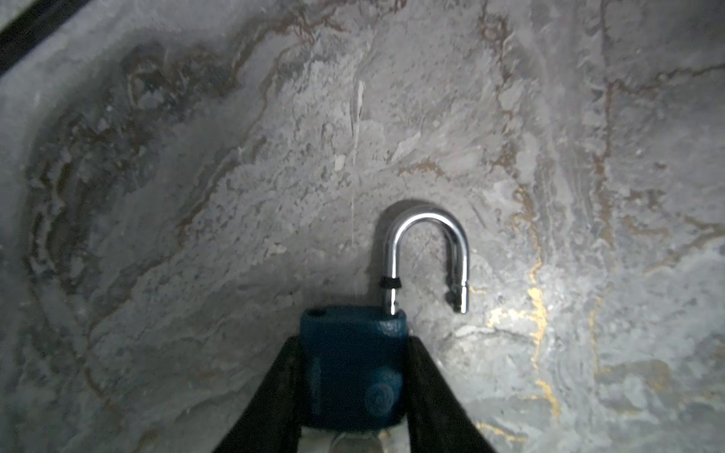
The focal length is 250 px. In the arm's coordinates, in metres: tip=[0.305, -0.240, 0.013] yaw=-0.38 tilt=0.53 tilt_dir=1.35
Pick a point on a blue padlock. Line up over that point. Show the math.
Blue padlock: pixel (351, 338)
Spot straight below the gripper: (354, 358)
Gap right in the image ~ 0.000 m
Gap up in the image ~ 0.011 m
Image right, in the arm's axes = (cos(yaw), sin(yaw)) = (cos(-0.38), sin(-0.38)) = (0.929, -0.371)
Image up, in the arm's axes = (-sin(yaw), cos(yaw)) = (0.371, 0.929)
Move = gap right * image right + gap up * image up = 0.000 * (0.929, -0.371) + 0.011 * (0.371, 0.929) = (0.004, 0.010) m
Target = tip + move = (0.305, -0.240) + (0.004, 0.010) = (0.309, -0.230) m
Length of the move = sqrt(0.004**2 + 0.010**2) = 0.011 m
Already lined up (within 0.02 m)? 0.011 < 0.02, so yes
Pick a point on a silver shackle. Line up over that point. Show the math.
Silver shackle: pixel (421, 213)
Spot straight below the gripper: (354, 358)
Gap right in the image ~ 0.026 m
Gap up in the image ~ 0.051 m
Image right, in the arm's axes = (cos(yaw), sin(yaw)) = (cos(-0.38), sin(-0.38)) = (0.929, -0.371)
Image up, in the arm's axes = (-sin(yaw), cos(yaw)) = (0.371, 0.929)
Move = gap right * image right + gap up * image up = 0.026 * (0.929, -0.371) + 0.051 * (0.371, 0.929) = (0.043, 0.038) m
Target = tip + move = (0.305, -0.240) + (0.043, 0.038) = (0.348, -0.202) m
Length of the move = sqrt(0.043**2 + 0.038**2) = 0.057 m
Already lined up (within 0.02 m)? 0.057 >= 0.02, so no
